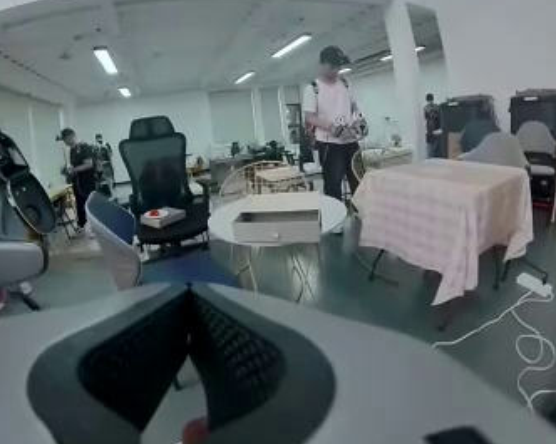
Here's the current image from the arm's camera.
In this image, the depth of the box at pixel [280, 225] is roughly 0.69 m.
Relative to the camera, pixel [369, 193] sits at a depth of 1.43 m.
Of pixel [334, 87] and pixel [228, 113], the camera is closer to pixel [334, 87].
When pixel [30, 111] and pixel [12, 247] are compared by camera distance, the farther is pixel [30, 111].
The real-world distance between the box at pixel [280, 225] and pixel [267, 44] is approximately 4.81 m.
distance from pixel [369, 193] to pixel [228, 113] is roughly 4.75 m
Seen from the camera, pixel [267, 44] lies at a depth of 4.15 m.
